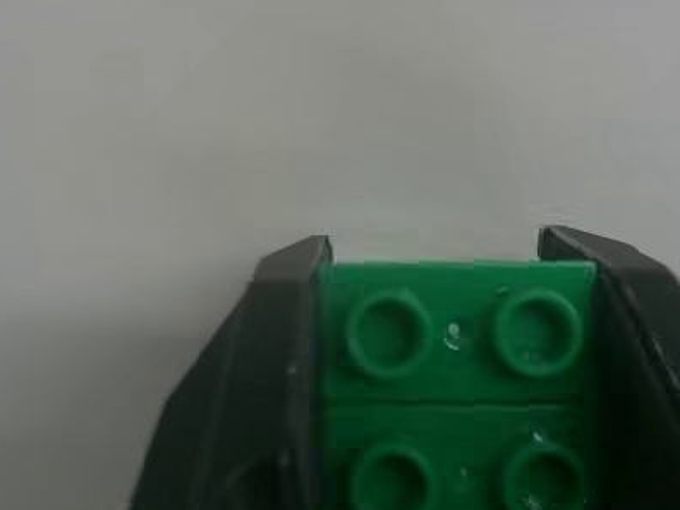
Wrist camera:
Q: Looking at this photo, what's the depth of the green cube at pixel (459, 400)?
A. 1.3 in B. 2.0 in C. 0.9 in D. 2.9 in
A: D. 2.9 in
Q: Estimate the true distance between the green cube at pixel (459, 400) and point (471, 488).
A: 0.4 in.
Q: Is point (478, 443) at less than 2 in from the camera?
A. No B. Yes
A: A. No
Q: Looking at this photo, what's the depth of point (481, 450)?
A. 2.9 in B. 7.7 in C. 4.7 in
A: A. 2.9 in
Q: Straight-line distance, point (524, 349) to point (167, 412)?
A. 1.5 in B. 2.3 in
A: A. 1.5 in
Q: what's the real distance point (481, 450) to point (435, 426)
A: 0.2 in.
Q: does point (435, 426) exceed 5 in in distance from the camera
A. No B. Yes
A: A. No
